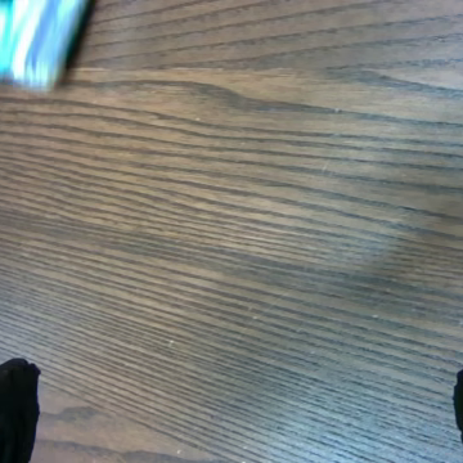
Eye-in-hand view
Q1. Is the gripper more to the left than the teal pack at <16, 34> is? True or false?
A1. False.

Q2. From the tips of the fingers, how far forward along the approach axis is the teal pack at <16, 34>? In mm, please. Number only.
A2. 131

